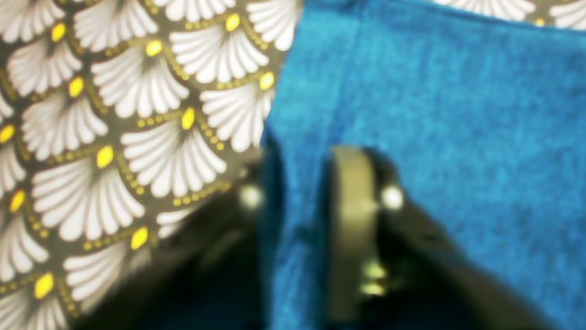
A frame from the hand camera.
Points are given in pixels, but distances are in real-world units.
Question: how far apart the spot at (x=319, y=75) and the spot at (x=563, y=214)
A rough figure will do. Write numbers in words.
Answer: Eight centimetres

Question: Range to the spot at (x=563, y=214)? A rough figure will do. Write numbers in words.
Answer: Eleven centimetres

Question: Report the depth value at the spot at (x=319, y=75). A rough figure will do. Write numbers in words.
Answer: Thirteen centimetres

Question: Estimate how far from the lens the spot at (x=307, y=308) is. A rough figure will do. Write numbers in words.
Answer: Ten centimetres

